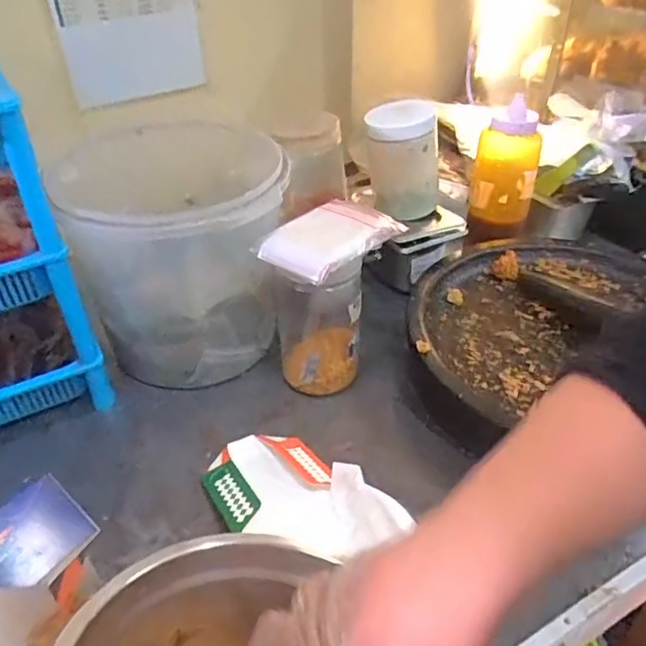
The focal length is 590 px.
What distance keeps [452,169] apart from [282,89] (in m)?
0.380

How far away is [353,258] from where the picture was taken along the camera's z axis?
58.3 centimetres

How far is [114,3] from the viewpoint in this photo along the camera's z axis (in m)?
0.885

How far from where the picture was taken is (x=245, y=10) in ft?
3.681

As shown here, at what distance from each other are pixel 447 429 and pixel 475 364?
78 millimetres

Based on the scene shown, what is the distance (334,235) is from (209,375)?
22.1 cm

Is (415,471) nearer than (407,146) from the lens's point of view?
Yes

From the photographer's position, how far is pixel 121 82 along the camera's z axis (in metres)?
0.915

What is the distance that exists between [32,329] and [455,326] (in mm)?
498

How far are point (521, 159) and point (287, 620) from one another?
68.8 centimetres

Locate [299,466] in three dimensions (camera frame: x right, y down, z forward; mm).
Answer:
(-22, 137, 567)

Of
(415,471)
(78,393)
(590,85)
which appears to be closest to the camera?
(415,471)

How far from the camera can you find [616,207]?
2.823ft

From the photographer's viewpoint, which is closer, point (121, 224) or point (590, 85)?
point (121, 224)

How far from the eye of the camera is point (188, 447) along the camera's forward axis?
611mm

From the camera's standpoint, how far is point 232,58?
1178mm

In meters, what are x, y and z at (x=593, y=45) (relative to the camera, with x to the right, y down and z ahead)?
(0.475, -0.488, 1.041)

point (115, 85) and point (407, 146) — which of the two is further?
point (115, 85)

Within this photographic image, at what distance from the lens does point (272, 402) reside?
2.143 feet

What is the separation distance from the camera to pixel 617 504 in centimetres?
28.1

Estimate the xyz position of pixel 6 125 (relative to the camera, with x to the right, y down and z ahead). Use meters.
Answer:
(-0.255, -0.158, 0.476)

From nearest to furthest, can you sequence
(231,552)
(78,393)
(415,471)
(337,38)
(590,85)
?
(231,552), (415,471), (78,393), (590,85), (337,38)

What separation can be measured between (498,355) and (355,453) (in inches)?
7.85
